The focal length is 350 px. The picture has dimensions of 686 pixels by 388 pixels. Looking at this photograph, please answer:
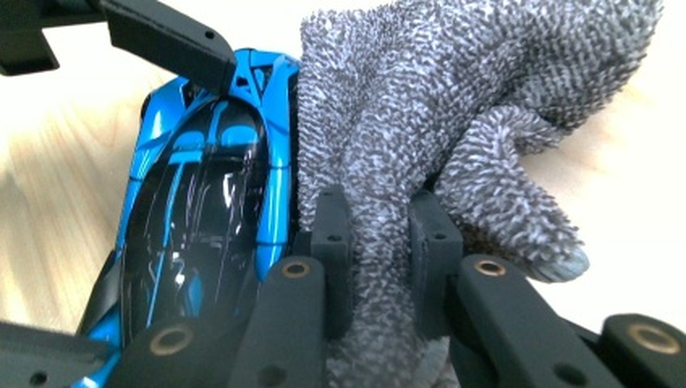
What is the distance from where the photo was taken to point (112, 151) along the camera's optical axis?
166 mm

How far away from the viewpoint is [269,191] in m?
0.109

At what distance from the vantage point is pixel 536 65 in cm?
8.3

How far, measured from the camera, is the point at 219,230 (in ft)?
0.330

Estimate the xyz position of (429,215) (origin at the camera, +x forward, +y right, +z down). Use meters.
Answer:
(0.073, 0.018, 0.005)

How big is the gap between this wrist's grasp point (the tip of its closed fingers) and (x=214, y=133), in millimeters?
61

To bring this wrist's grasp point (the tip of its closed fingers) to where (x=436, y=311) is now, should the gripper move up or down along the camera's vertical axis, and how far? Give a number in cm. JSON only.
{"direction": "down", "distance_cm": 1.7}

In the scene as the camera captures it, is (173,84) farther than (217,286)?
Yes

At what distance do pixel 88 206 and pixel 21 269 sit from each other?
3.8 cm

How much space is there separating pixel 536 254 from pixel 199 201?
0.288 feet

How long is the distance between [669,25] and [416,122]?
0.121 metres

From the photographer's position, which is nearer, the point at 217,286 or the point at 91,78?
the point at 217,286

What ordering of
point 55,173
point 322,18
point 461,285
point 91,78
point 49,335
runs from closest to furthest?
1. point 461,285
2. point 49,335
3. point 322,18
4. point 55,173
5. point 91,78

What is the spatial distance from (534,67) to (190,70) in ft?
0.352

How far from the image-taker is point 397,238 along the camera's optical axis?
0.076 meters

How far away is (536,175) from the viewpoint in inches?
4.61

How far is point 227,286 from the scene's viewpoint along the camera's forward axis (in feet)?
0.316

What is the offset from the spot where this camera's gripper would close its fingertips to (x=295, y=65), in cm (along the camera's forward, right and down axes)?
(1.8, -2.6, -5.4)

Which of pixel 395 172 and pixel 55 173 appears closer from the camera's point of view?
pixel 395 172

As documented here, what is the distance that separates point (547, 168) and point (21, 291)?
212mm

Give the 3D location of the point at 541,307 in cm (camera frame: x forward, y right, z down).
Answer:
(5.4, 3.1, 1.8)

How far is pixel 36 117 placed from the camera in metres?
0.188

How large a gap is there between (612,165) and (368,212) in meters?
0.091

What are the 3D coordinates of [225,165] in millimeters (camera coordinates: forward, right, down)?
(109, -36, -9)

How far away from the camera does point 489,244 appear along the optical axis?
2.94 inches

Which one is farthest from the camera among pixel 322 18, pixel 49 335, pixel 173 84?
pixel 173 84

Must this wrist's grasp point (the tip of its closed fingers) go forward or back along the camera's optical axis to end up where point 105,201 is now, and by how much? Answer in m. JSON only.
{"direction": "forward", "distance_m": 0.043}
